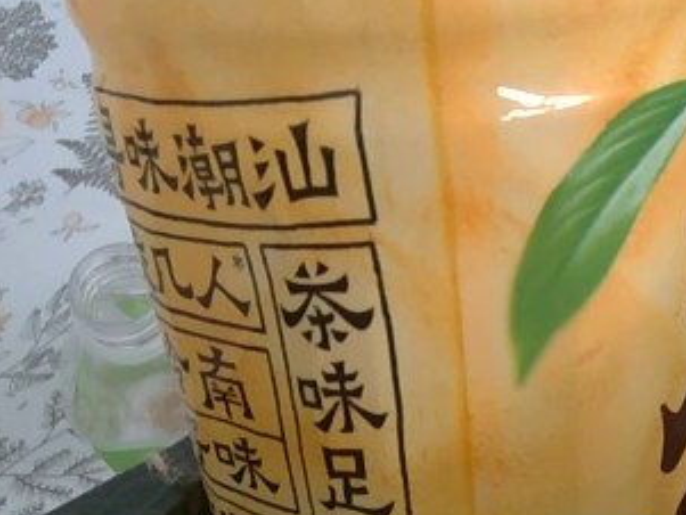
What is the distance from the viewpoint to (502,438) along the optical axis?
79 millimetres

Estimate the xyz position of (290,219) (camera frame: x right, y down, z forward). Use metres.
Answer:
(-0.004, -0.003, 0.075)

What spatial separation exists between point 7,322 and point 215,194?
1.292 ft

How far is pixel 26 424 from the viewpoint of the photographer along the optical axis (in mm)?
416

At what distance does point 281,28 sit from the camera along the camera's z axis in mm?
68

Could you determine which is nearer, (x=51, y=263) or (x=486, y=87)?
(x=486, y=87)

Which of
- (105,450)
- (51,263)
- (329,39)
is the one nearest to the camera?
(329,39)

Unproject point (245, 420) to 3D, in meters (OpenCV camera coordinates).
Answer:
(-0.009, 0.016, 0.086)

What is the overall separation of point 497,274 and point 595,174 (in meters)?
0.01

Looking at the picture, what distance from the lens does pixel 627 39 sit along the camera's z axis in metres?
0.07

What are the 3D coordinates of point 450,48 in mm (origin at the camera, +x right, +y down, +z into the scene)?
(8, -16, 67)

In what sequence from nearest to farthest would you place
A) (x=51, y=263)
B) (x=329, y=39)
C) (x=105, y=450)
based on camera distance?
(x=329, y=39) < (x=105, y=450) < (x=51, y=263)

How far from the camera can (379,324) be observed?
7.6 centimetres

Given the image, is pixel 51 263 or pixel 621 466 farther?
pixel 51 263

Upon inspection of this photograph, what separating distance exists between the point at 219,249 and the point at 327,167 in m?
0.01

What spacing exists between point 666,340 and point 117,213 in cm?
41.6

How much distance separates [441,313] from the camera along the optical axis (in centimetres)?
7.5

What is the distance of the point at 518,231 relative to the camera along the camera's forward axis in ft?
0.24

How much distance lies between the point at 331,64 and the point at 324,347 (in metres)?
0.02

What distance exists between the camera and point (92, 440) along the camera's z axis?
387 millimetres

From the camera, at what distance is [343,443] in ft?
0.27
